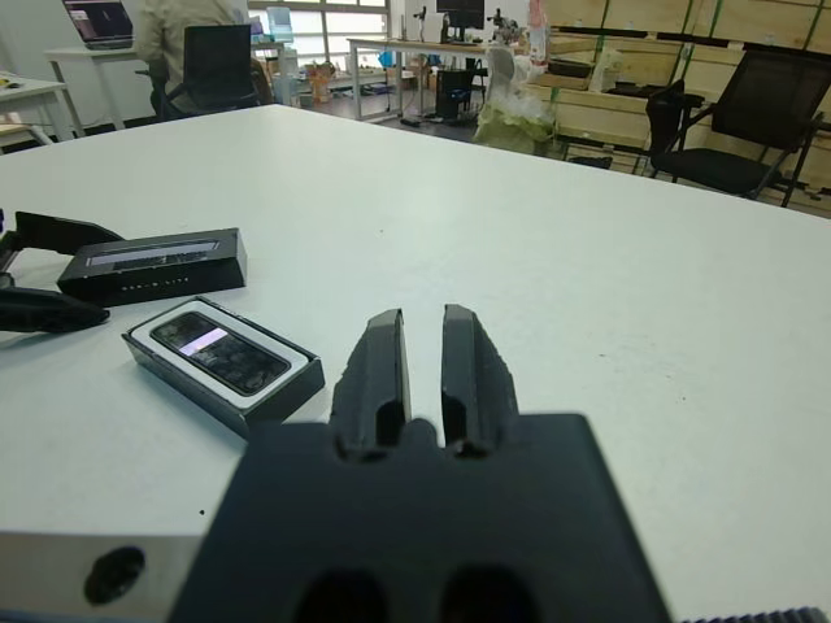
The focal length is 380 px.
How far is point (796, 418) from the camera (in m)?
0.210
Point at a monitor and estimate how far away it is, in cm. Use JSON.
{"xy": [101, 20], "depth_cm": 206.1}
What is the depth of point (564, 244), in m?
0.376
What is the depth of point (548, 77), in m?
2.356
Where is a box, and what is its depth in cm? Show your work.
Position in the image: (281, 399)
Opposite edges: (194, 401), (250, 322)
Size in pixels = √((250 − 194)² + (401 − 322)²) = 97 px
Actual size ≈ 5.3 cm
Distance = focal length × actual size / size in pixels = 380 × 5.3 / 97 = 20.8 cm
